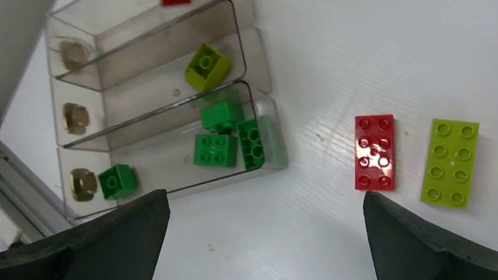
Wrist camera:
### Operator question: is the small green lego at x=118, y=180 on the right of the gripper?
no

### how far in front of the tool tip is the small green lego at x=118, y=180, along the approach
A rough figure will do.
Counting only the direction the gripper points, the small green lego at x=118, y=180 is ahead of the jaw tips by 15 cm.

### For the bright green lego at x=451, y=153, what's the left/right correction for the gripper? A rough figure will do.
Compared with the fingertips, the bright green lego at x=451, y=153 sits off to the side by 13 cm right.

